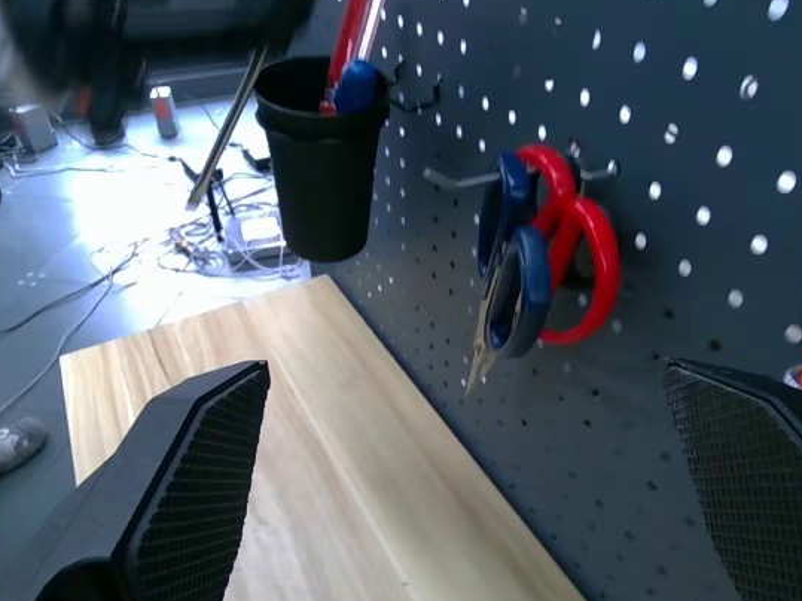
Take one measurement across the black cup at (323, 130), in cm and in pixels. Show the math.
Physical span ≈ 13.2 cm
Edges: (319, 56), (332, 262)
Apparent span = √((332 - 319)² + (262 - 56)²) = 206 px
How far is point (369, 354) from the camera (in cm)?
57.9
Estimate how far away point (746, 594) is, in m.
0.08
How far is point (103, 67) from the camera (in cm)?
22.8
